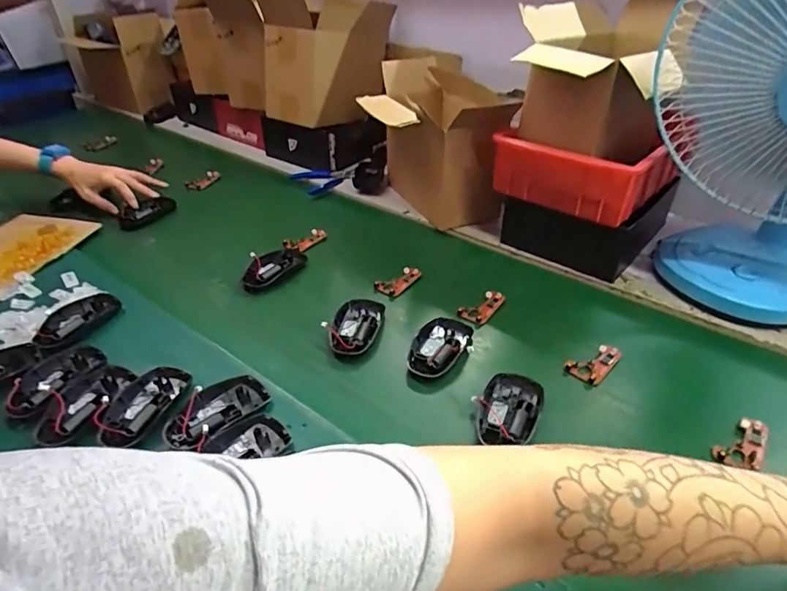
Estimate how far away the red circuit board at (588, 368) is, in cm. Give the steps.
Endpoints: (609, 345), (580, 380)
Actual size ~ 5.3 cm
Apparent size = sqrt((609 - 580)**2 + (380 - 345)**2) = 45 px
Focal length ~ 500 px
Distance from the camera = focal length * actual size / apparent size = 500 * 5.3 / 45 = 58.9 cm
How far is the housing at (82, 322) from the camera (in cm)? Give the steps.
Endpoints: (35, 344), (116, 297)
Actual size ~ 11.8 cm
Apparent size = sqrt((116 - 35)**2 + (344 - 297)**2) = 94 px
Distance from the camera = focal length * actual size / apparent size = 500 * 11.8 / 94 = 62.8 cm
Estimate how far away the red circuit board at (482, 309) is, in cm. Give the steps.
Endpoints: (460, 317), (502, 294)
Actual size ~ 6.4 cm
Apparent size = sqrt((502 - 460)**2 + (317 - 294)**2) = 48 px
Distance from the camera = focal length * actual size / apparent size = 500 * 6.4 / 48 = 66.7 cm
